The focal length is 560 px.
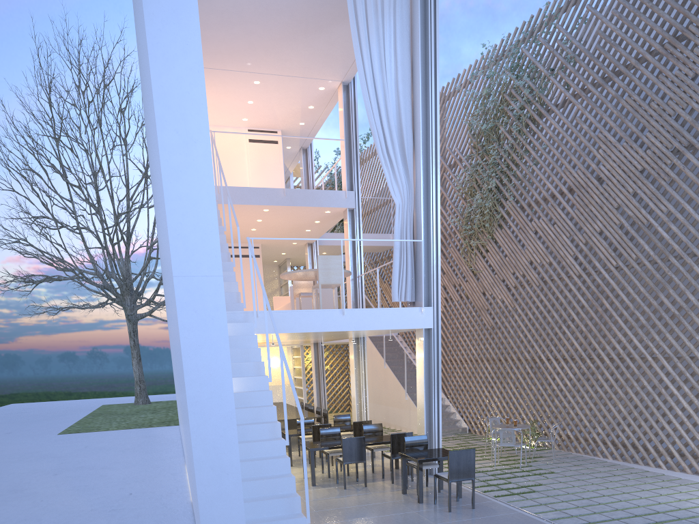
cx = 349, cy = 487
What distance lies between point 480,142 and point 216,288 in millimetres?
5606

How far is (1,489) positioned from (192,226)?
4.06 metres

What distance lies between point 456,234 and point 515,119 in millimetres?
1427

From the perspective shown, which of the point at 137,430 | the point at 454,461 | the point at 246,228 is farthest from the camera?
the point at 137,430

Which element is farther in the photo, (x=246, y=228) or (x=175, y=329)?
(x=246, y=228)

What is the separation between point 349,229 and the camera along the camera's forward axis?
607cm

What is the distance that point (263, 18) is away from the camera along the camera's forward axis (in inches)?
179

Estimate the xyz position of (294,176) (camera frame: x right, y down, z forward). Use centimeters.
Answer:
(-90, -509, 918)

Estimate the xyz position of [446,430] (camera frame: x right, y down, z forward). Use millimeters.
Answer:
(1219, -713, 7040)

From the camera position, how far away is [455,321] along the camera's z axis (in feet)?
23.3

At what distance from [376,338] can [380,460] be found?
3276 millimetres

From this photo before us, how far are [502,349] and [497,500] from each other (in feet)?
9.77

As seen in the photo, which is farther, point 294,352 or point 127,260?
point 127,260

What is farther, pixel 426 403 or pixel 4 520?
pixel 426 403

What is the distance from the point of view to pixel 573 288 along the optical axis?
210 inches

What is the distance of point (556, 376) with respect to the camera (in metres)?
5.68

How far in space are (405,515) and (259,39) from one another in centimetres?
437

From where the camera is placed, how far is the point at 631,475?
4529 mm

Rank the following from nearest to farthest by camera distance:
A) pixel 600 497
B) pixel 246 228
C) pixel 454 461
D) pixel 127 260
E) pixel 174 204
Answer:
pixel 174 204, pixel 454 461, pixel 600 497, pixel 246 228, pixel 127 260

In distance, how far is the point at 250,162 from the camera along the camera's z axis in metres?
6.78

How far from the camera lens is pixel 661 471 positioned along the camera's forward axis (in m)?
4.67

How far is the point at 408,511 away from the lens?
3.80 m

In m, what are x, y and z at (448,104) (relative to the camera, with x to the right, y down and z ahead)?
(1.20, -4.62, 6.77)
